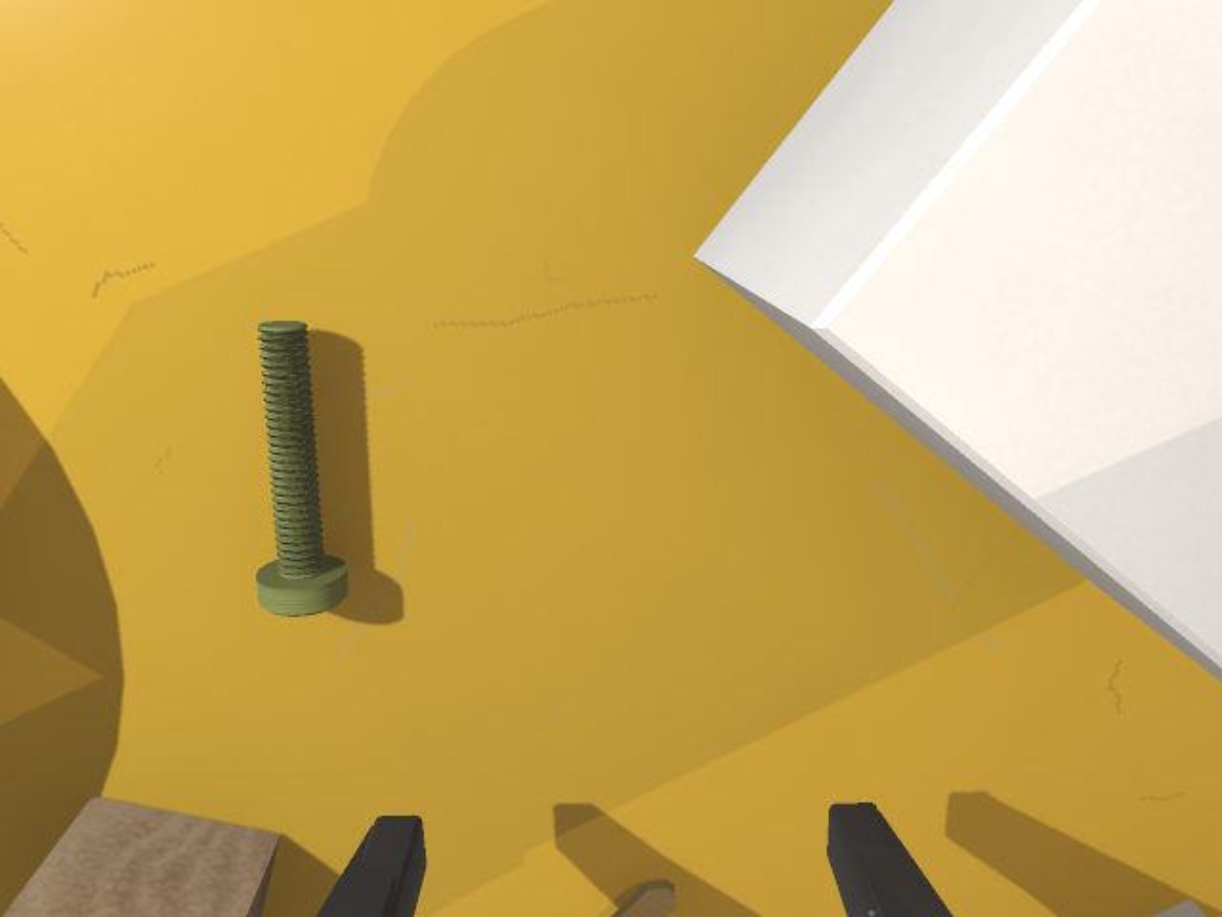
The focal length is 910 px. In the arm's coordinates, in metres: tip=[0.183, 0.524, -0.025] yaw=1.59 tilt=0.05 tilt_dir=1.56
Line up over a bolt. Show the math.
Bolt: at (294, 482)
Spot straight below the gripper: (613, 715)
Error right in the picture ~ -0.052 m
Error up in the picture ~ 0.054 m
Picture right, in the arm's axes = (cos(yaw), sin(yaw)) = (cos(1.59), sin(1.59)) = (-0.019, 1.000)
Picture up, in the arm's axes = (-sin(yaw), cos(yaw)) = (-1.000, -0.019)
Move = error right * picture right + error up * picture up = -0.052 * (-0.019, 1.000) + 0.054 * (-1.000, -0.019) = (-0.053, -0.053) m
Goal = tip + move = (0.183, 0.524) + (-0.053, -0.053) = (0.130, 0.471) m
Distance to move = sqrt((-0.053)**2 + (-0.053)**2) = 0.075 m
Lined up before the move (within 0.02 m)? 0.075 >= 0.02, so no
